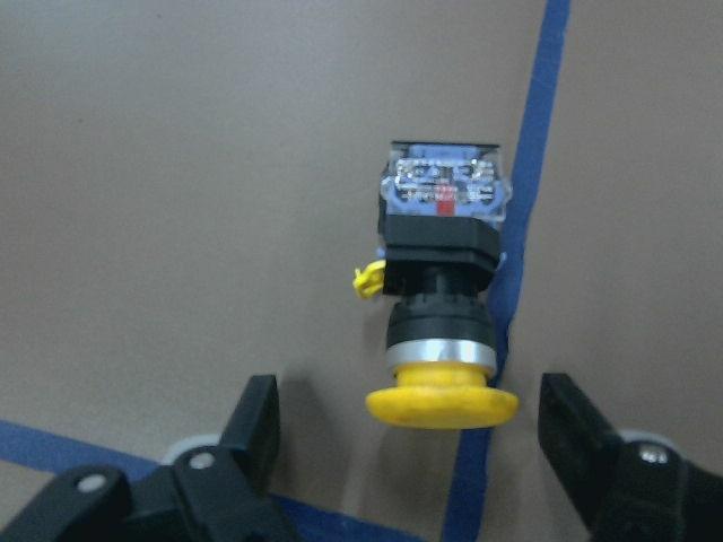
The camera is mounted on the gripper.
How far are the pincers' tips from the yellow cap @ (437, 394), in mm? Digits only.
34
